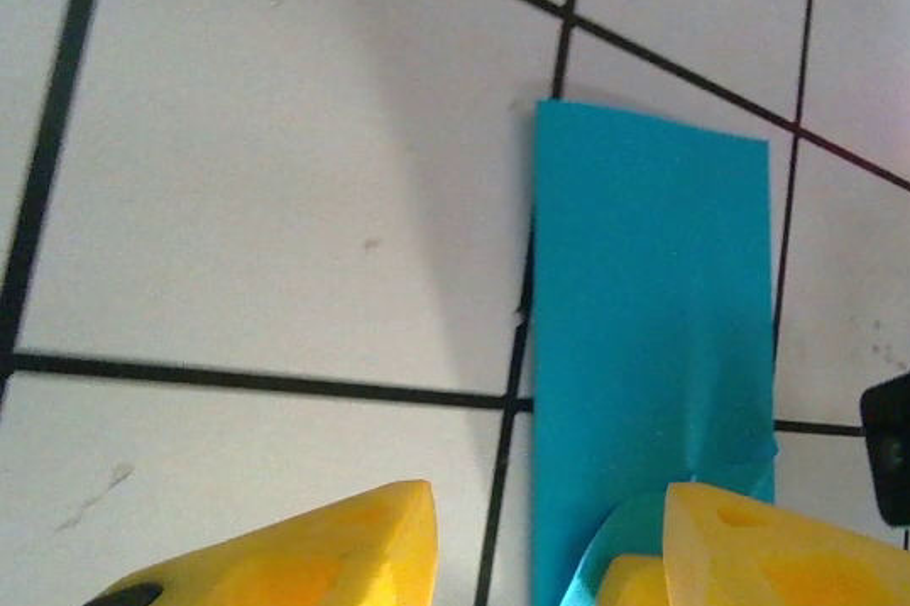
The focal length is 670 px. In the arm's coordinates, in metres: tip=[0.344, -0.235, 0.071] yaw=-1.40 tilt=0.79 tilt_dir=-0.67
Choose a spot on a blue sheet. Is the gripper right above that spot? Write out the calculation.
Blue sheet: pixel (652, 244)
Going straight down, the gripper lands at: (374, 437)
Gap right in the image ≈ 0.081 m
Gap up in the image ≈ 0.044 m
Image right, in the arm's axes = (cos(yaw), sin(yaw)) = (cos(-1.40), sin(-1.40)) = (0.170, -0.985)
Image up, in the arm's axes = (-sin(yaw), cos(yaw)) = (0.985, 0.170)
Move = gap right · image right + gap up · image up = 0.081 · (0.170, -0.985) + 0.044 · (0.985, 0.170) = (0.057, -0.072) m
Target = tip + move = (0.344, -0.235) + (0.057, -0.072) = (0.401, -0.307) m
Distance to move = √(0.057² + (-0.072)²) = 0.092 m
Lined up (within 0.02 m)? 0.092 ≥ 0.02, so no
